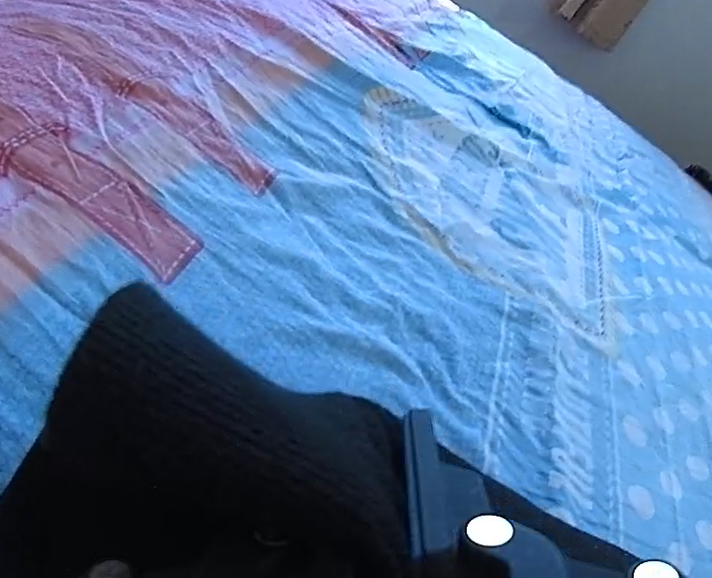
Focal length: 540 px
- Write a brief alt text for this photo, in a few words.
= Black fabric above a wrinkled, colorful patterned sheet
- I'd like the distance from the camera to the spot at pixel 695,288. I need it in centimetres.
= 70.4
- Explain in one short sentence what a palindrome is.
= A palindrome is a word or phrase that reads the same forwards and backwards.
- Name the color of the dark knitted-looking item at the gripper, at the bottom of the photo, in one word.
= Black
- Find the distance between the bed @ 312,217 and the camera. I need it in centimetres.
= 39.1
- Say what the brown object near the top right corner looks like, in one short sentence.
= It looks like part of a cardboard box.
